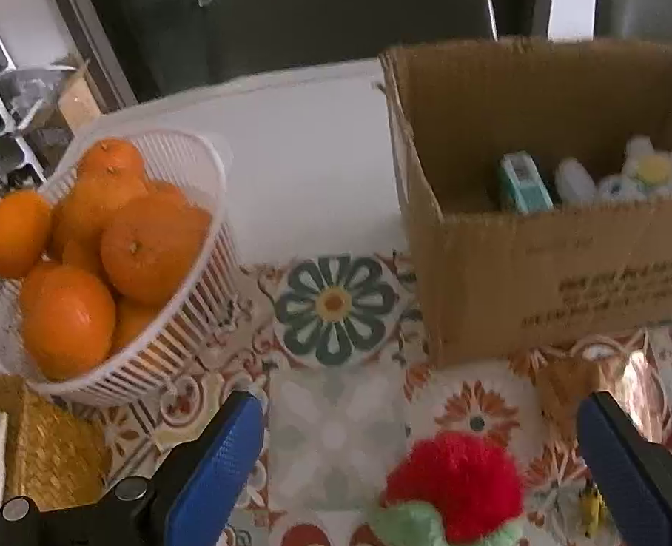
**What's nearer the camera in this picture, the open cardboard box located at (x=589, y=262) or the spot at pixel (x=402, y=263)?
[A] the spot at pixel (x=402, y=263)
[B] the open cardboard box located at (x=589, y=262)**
[B] the open cardboard box located at (x=589, y=262)

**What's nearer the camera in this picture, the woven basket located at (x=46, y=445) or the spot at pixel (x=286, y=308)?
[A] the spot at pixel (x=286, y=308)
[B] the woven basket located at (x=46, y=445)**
[B] the woven basket located at (x=46, y=445)

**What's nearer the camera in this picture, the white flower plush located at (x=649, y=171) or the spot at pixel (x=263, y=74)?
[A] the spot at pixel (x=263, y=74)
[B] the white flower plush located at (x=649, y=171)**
[B] the white flower plush located at (x=649, y=171)

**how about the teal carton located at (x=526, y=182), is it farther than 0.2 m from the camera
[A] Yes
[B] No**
[A] Yes

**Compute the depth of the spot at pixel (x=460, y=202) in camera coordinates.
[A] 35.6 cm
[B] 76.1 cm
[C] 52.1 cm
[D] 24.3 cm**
[A] 35.6 cm

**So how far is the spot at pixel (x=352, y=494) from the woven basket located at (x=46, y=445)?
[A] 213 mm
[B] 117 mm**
[A] 213 mm

